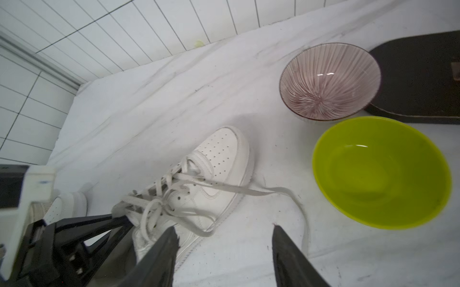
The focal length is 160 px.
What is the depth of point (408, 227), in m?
0.149
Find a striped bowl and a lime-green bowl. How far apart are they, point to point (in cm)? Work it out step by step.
Striped bowl: at (328, 79), depth: about 25.1 cm
Lime-green bowl: at (380, 173), depth: about 20.0 cm
Offset in the image plane: about 13.2 cm
Depth offset = 25.1 - 20.0 = 5.1 cm
Distance = sqrt(offset in the image plane^2 + depth offset^2) = sqrt(13.2^2 + 5.1^2) = 14.2 cm
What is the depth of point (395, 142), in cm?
18.6
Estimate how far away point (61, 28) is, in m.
0.447
